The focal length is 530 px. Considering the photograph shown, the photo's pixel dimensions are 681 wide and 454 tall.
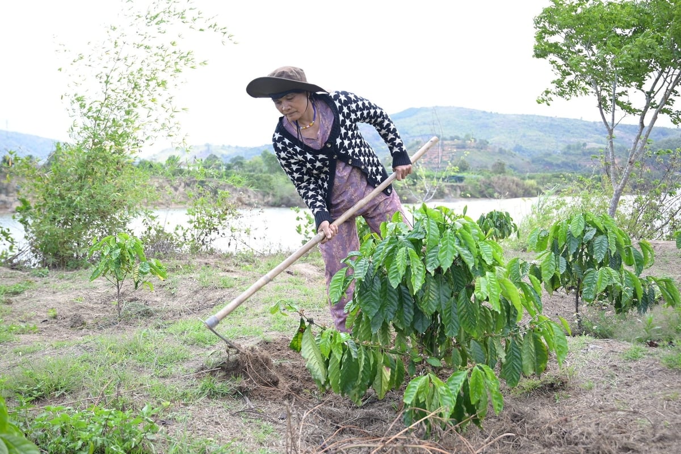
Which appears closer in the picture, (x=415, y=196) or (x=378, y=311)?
(x=378, y=311)

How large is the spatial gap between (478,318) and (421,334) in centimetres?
39

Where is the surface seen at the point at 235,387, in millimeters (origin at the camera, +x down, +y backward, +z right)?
(865, -2824, -562)

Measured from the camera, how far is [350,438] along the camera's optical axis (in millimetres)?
2006

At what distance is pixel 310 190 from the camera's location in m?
3.27

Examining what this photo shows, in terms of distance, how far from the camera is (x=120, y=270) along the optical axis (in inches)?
157

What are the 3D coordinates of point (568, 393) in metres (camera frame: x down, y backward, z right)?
(0.81, -2.56, 1.11)

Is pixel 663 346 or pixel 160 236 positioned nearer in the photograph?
pixel 663 346

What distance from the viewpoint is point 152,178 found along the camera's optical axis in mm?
7340

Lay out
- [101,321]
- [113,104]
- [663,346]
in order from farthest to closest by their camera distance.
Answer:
[113,104] → [101,321] → [663,346]

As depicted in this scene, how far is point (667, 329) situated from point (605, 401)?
1000 millimetres

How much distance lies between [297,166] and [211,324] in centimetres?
117

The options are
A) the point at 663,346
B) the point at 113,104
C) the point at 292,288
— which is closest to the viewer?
the point at 663,346

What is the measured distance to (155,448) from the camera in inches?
84.3

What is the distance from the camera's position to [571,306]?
4.37 meters

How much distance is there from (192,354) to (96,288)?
8.15 ft

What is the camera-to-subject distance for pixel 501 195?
32.1 ft

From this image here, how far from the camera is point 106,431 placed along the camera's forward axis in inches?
83.2

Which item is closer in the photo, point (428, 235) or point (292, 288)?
point (428, 235)

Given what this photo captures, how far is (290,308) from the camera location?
2227 mm

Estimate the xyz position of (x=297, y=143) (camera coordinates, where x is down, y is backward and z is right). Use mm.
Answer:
(-498, -3139, -259)

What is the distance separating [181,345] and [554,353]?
2417 mm

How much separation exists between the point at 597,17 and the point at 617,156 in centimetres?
301
